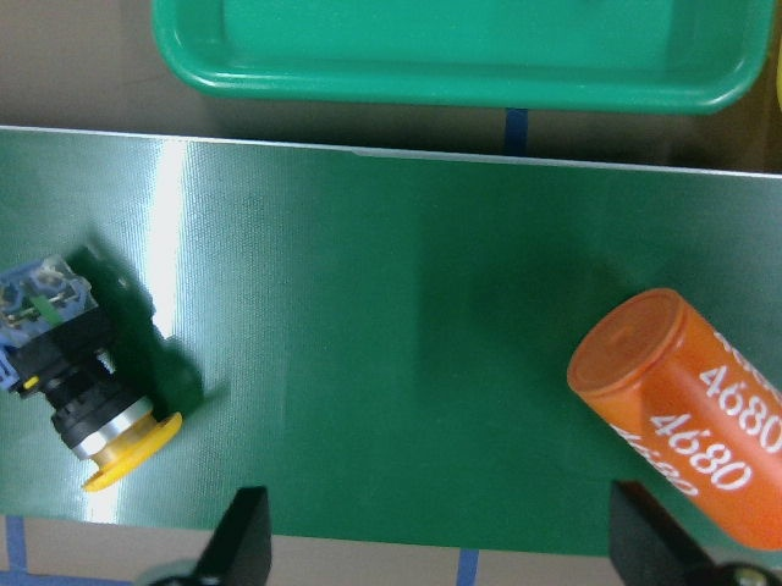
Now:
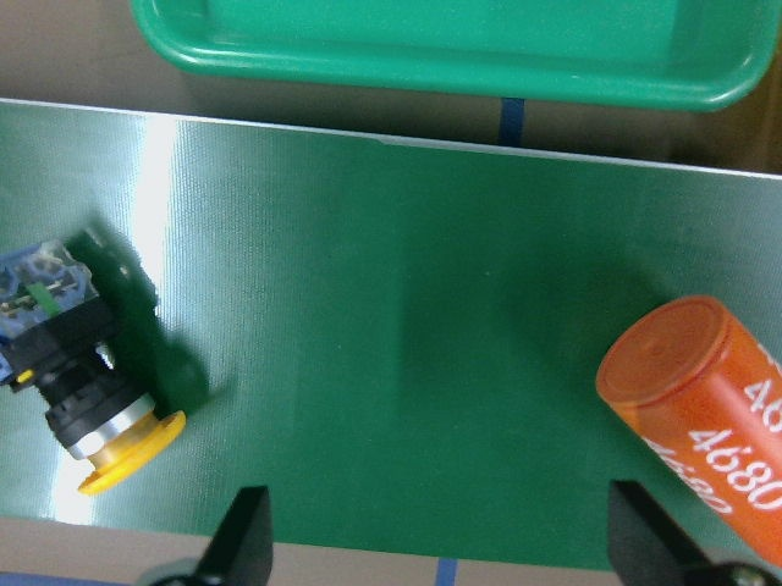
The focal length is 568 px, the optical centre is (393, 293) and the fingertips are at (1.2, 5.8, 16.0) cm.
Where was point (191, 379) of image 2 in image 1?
[187, 382]
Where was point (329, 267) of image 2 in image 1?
[319, 276]
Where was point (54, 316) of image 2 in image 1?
[56, 326]
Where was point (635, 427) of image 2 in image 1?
[603, 415]
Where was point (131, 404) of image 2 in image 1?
[130, 406]
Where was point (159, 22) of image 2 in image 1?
[180, 49]
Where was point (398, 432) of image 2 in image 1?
[384, 428]
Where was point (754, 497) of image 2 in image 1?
[716, 478]
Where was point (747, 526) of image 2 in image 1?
[713, 507]
